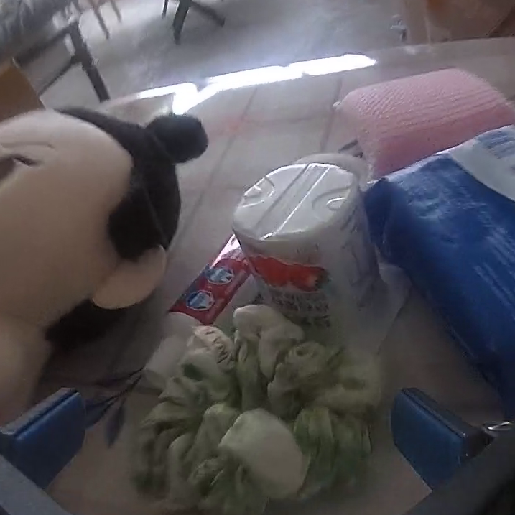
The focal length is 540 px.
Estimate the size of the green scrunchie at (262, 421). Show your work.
True size ≈ 6.4 cm
Edges: (219, 514), (306, 340)
Size in pixels = sqrt((306 - 219)^2 + (514 - 340)^2) = 195 px
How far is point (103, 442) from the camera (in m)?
0.21
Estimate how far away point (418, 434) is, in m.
0.10
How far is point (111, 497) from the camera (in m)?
0.19
